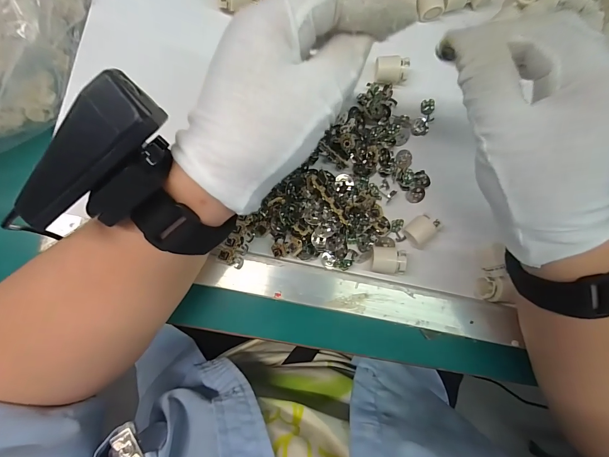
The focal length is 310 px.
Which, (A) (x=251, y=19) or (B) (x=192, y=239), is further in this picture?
(B) (x=192, y=239)

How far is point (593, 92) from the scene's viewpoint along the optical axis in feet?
0.447

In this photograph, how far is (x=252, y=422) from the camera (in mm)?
203

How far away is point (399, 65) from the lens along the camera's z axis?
25.7cm

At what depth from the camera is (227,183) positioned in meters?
0.138

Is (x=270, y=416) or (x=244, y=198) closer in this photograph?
(x=244, y=198)

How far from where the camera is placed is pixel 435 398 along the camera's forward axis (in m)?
0.329

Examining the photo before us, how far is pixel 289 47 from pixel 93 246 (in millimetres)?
139

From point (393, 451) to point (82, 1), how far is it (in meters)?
0.397

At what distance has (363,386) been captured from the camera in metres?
0.273

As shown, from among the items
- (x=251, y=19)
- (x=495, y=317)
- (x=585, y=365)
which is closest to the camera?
(x=251, y=19)

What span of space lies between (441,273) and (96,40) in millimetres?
334

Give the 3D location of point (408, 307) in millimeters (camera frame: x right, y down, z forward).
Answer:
(79, 61, 241)

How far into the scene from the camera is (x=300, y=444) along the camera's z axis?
0.190 meters

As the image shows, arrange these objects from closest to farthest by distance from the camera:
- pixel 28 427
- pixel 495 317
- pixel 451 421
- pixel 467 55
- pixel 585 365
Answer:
pixel 467 55, pixel 28 427, pixel 585 365, pixel 495 317, pixel 451 421

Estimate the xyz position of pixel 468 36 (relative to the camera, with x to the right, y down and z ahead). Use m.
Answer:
(0.082, -0.096, 0.157)

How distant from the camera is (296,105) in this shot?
0.433ft

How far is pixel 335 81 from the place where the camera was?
5.57 inches

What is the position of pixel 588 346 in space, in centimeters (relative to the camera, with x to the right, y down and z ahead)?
(18.1, 7.5, 20.0)

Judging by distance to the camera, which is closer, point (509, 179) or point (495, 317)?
point (509, 179)

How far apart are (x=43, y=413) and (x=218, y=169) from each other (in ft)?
0.624

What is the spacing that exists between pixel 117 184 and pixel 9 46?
0.608ft
